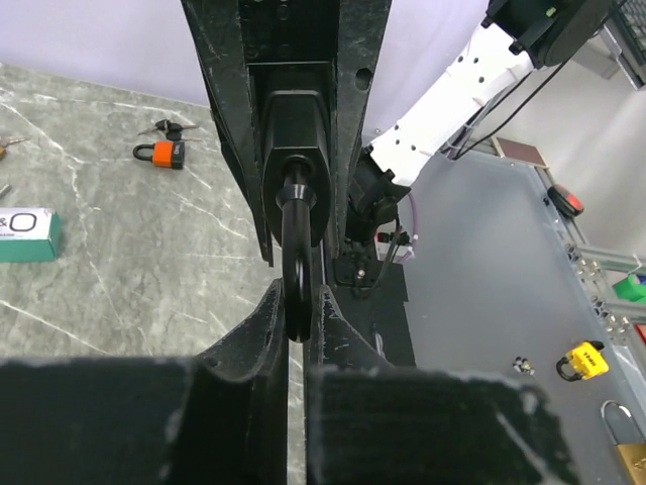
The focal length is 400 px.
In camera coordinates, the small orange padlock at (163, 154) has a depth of 0.58 metres.
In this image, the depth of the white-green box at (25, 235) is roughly 0.43 metres.
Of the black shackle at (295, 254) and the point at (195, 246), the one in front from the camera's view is the black shackle at (295, 254).
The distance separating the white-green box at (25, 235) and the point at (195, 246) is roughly 0.19 metres.
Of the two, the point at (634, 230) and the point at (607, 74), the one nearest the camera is the point at (607, 74).
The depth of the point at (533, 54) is 0.40 metres.
